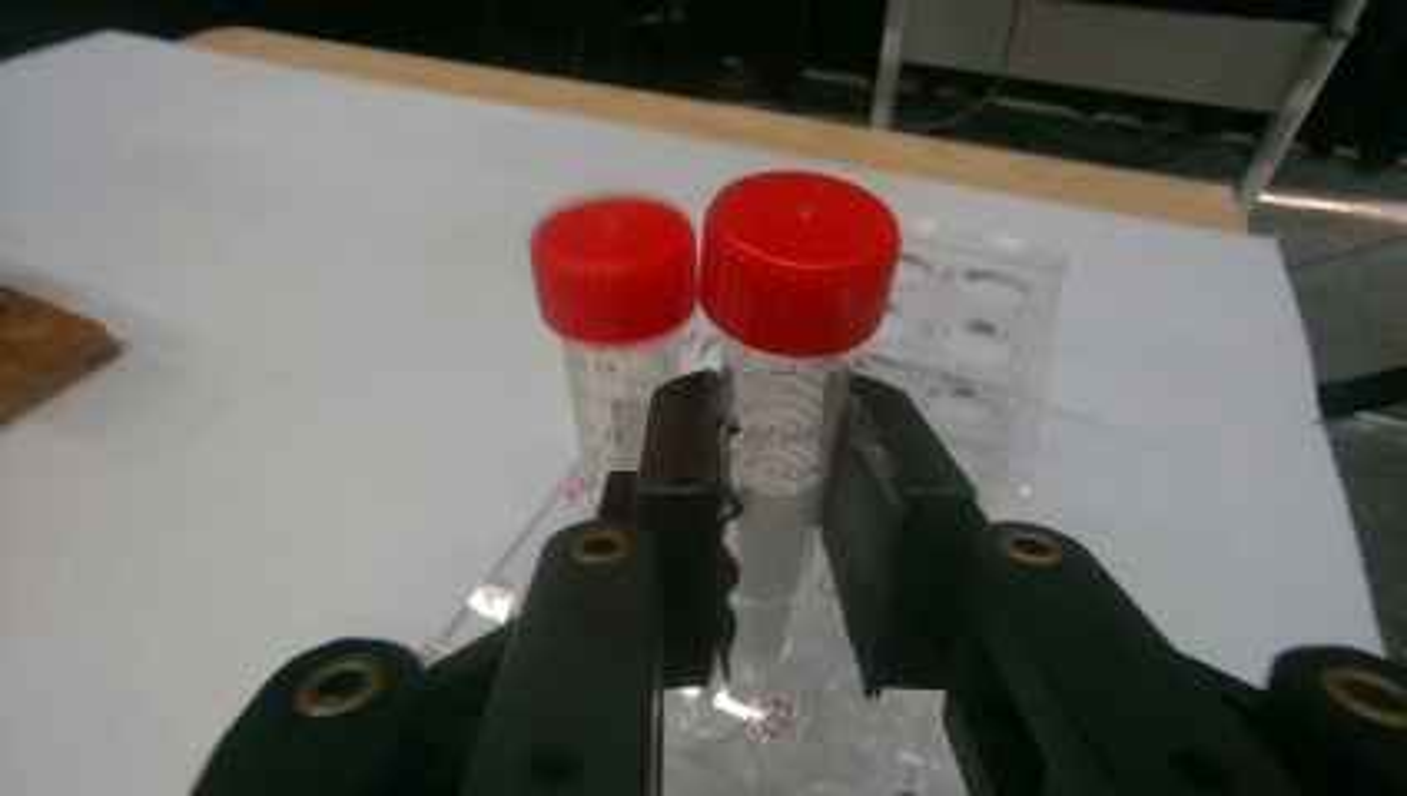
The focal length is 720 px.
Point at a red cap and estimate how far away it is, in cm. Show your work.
Pixel: (798, 227)
Edges: (705, 255), (890, 273)
Apparent span = sqrt((890 - 705)^2 + (273 - 255)^2) = 186 px
Physical span ≈ 1.6 cm
Depth = focal length * physical span / apparent span = 720 * 1.6 / 186 = 6.2 cm
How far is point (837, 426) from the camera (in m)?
0.082
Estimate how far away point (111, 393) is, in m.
0.258
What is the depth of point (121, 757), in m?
0.165
